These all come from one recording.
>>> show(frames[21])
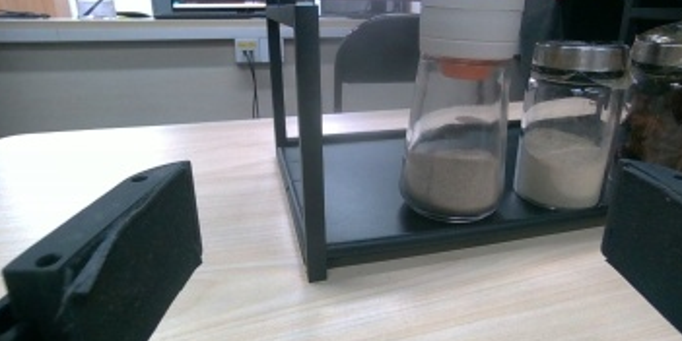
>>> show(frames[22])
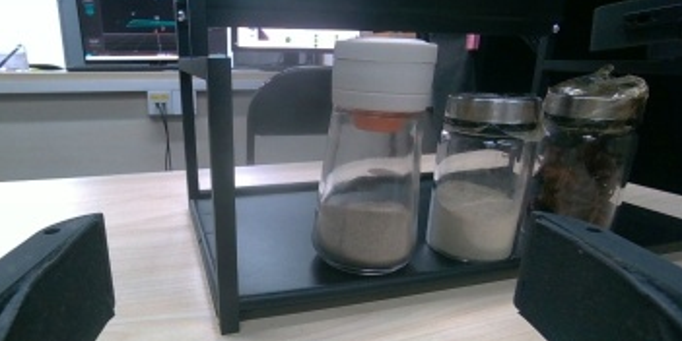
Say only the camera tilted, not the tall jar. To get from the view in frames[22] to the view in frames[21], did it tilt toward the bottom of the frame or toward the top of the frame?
toward the bottom of the frame
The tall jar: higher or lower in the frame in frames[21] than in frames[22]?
higher
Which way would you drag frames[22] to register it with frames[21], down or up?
up
